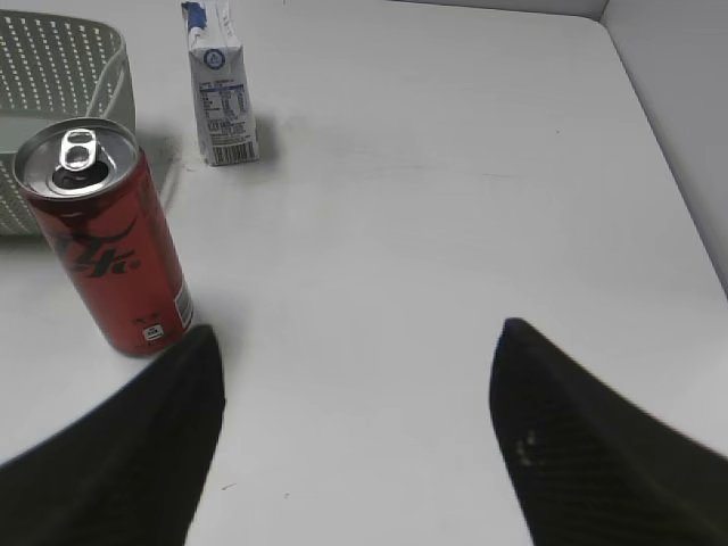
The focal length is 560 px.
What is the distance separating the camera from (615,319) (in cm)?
37.3

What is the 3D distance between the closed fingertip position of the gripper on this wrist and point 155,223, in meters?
0.195

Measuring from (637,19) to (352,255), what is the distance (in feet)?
1.291

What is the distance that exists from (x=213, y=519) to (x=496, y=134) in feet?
1.199

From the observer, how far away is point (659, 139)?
0.511 m

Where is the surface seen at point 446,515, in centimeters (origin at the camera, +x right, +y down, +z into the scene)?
(4.1, 13.6, 29.1)

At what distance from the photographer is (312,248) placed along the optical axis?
0.400 metres

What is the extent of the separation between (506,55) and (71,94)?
1.315ft

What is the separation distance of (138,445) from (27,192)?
0.208 metres

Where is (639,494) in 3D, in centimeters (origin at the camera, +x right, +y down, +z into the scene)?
(3.2, 2.8, 6.5)

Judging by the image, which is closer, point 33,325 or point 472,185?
point 33,325

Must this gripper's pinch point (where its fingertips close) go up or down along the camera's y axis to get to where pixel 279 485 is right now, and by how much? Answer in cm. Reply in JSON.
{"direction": "down", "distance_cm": 9.8}

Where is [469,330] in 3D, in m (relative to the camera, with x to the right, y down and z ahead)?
(0.067, 0.051, 0.362)

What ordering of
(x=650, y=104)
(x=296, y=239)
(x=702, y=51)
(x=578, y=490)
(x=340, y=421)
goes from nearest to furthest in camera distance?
(x=578, y=490)
(x=340, y=421)
(x=296, y=239)
(x=702, y=51)
(x=650, y=104)

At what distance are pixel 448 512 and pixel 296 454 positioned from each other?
0.086 meters

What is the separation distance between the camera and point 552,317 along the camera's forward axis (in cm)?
37.1

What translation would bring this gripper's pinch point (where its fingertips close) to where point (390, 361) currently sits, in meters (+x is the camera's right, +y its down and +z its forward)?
(0.016, 0.042, 0.225)

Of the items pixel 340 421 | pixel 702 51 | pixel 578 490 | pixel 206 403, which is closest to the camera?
pixel 578 490

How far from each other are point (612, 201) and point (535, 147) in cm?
7.9

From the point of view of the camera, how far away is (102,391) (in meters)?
0.325

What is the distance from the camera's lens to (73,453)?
0.241ft

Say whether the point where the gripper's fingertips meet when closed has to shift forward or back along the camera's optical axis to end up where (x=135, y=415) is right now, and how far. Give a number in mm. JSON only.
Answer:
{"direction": "back", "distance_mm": 38}

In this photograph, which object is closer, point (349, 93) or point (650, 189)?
point (650, 189)

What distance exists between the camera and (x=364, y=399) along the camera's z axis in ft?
1.081

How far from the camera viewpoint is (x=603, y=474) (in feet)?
0.243

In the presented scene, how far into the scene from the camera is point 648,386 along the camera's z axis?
1.125 feet

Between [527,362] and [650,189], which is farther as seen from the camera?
[650,189]
